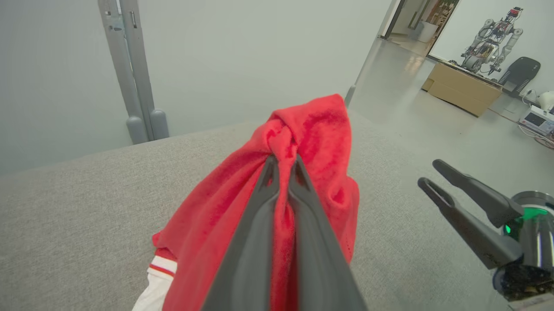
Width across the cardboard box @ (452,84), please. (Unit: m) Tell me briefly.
The real width of the cardboard box @ (452,84) is roughly 0.325 metres.
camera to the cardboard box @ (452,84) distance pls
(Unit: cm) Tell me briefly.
Along the camera's viewing axis, the cardboard box @ (452,84) is 209.2 centimetres out.
